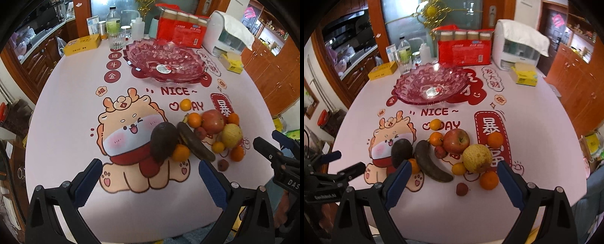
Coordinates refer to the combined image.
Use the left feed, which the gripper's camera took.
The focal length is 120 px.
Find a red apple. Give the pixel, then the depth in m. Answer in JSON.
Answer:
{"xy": [213, 121], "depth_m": 0.250}

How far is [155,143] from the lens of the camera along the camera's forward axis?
0.221 metres

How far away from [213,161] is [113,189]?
0.787 feet

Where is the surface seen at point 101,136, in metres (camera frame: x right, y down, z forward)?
(-0.111, 0.021, 0.253)

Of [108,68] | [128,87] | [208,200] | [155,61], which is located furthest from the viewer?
[155,61]

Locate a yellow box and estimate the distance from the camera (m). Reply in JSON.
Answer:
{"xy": [82, 45], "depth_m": 0.367}

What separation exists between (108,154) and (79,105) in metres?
0.163

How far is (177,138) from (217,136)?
5.77 inches

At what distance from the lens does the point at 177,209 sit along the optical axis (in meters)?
0.205

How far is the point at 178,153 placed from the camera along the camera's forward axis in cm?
22.5

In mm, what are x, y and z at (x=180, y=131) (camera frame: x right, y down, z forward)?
(69, 10, 250)

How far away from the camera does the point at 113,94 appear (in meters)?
0.305

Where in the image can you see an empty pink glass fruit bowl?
[165,60]

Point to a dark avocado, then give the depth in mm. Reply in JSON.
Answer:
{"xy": [162, 143], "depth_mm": 217}

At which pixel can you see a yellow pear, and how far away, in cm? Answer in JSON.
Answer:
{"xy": [232, 135], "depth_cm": 22.8}

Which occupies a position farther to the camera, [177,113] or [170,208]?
[177,113]

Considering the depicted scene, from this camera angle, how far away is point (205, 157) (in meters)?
0.224

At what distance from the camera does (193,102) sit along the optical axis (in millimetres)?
326

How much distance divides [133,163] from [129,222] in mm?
139

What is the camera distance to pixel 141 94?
31.5 cm

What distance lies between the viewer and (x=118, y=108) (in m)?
0.288

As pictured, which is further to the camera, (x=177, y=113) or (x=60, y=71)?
(x=60, y=71)

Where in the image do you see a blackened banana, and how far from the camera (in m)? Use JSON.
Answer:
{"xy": [195, 144], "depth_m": 0.226}
